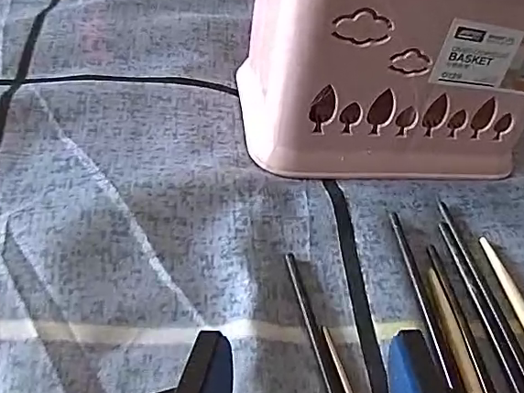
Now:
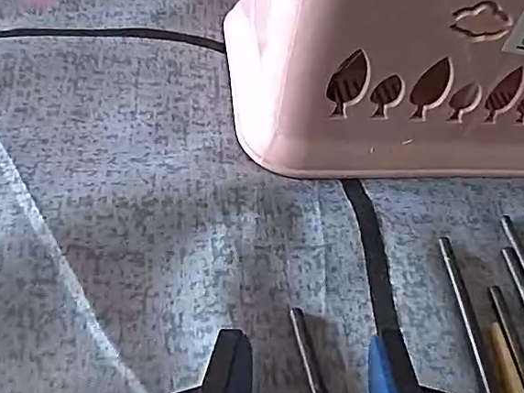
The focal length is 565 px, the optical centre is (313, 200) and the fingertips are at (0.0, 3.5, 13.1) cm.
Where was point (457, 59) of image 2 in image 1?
[397, 89]
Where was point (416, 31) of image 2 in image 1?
[366, 72]
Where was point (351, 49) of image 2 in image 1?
[323, 85]
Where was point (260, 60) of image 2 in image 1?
[264, 96]
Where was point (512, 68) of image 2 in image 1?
[438, 95]
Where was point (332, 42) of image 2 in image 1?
[310, 82]
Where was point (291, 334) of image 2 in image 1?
[286, 270]
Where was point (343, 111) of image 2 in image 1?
[321, 129]
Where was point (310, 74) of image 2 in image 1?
[296, 104]
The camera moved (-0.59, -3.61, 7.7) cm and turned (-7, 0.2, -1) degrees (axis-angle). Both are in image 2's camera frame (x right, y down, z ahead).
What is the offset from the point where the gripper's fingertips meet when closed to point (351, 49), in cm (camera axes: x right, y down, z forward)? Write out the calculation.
Match in image 1: (323, 85)
Lens distortion: small
Corrected for the turn = (323, 85) rotated by (7, -0.2, 1) degrees = (324, 11)
Parallax in y = 11 - 49 = -38 px
Pixels from centre = 11 - 200 = -189 px
Depth = (focal length * move down - pixels from centre * move ahead) / parallax = (565 * (-3.61) - (-189) * 7.7) / (-38) = (-2039.65 - (-1455.3)) / (-38) = -584.35 / (-38) = 15.4 cm
Right of the camera = (x - centre x) * depth / focal length = (351 - 313) * 15.4 / 565 = 1.0 cm
Down from the camera = (y - centre y) * depth / focal length = (49 - 200) * 15.4 / 565 = -4.1 cm
From the fingertips = (right, down, depth) - fingertips = (1.0, -4.1, 15.4) - (0.0, 3.5, 13.1) = (1.0, -7.6, 2.3) cm
If I closed now, would that point be between the fingertips? no
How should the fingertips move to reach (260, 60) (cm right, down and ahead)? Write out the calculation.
Match in image 1: (264, 96)
Lens distortion: small
Corrected for the turn = (264, 96) rotated by (7, -0.2, 1) degrees = (263, 22)
Parallax in y = 22 - 60 = -38 px
Pixels from centre = 22 - 200 = -178 px
Depth = (focal length * move down - pixels from centre * move ahead) / parallax = (565 * (-3.61) - (-178) * 7.7) / (-38) = (-2039.65 - (-1370.6)) / (-38) = -669.05 / (-38) = 17.6 cm
Right of the camera = (x - centre x) * depth / focal length = (260 - 313) * 17.6 / 565 = -1.7 cm
Down from the camera = (y - centre y) * depth / focal length = (60 - 200) * 17.6 / 565 = -4.4 cm
From the fingertips = (right, down, depth) - fingertips = (-1.7, -4.4, 17.6) - (0.0, 3.5, 13.1) = (-1.7, -7.9, 4.5) cm
If I closed now, would that point be between the fingertips? no
